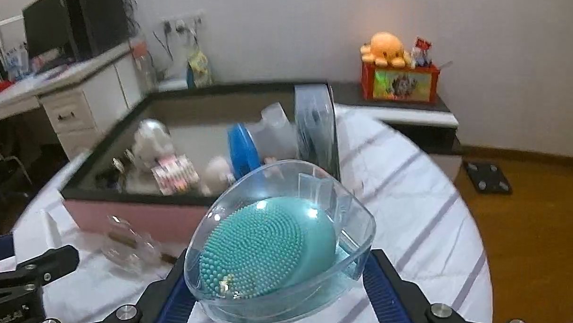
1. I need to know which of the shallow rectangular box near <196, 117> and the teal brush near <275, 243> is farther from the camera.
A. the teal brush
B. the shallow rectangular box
B.
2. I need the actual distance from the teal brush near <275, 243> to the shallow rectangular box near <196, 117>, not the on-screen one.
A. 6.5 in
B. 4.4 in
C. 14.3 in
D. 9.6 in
C.
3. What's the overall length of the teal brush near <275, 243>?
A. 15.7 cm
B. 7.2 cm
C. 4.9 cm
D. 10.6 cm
C.
